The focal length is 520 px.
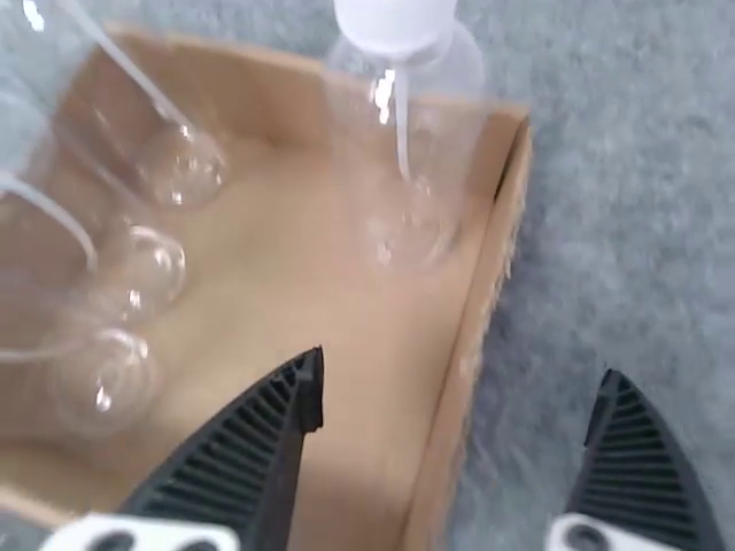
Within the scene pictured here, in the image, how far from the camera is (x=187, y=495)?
0.270 ft

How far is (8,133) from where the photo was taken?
0.767ft

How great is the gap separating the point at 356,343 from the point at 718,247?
144mm

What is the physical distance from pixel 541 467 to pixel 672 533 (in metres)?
0.109

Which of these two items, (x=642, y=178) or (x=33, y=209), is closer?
(x=33, y=209)

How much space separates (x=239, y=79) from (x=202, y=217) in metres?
0.059

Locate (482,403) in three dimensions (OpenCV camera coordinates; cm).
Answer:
(3.8, 4.6, 18.7)

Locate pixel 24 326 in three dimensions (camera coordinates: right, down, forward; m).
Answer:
(-0.129, 0.018, 0.189)

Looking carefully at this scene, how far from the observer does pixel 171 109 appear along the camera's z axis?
19.6 cm

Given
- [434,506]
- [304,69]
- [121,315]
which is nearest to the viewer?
[434,506]

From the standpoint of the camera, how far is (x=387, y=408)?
0.185 metres

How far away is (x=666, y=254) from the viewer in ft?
0.659

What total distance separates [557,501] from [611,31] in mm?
205

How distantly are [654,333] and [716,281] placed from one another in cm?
3.2

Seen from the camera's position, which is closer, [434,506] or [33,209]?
[434,506]

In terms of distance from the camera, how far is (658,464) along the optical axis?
0.290 feet

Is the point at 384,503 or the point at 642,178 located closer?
the point at 384,503

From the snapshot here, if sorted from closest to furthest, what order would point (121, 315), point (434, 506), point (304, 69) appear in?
1. point (434, 506)
2. point (304, 69)
3. point (121, 315)

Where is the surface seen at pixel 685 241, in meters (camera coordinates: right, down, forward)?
(0.119, -0.013, 0.202)

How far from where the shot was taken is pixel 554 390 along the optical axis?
18.8 centimetres

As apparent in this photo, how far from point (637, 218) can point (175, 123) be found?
18.9 centimetres

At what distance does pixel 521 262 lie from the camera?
205mm

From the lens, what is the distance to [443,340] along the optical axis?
0.193m
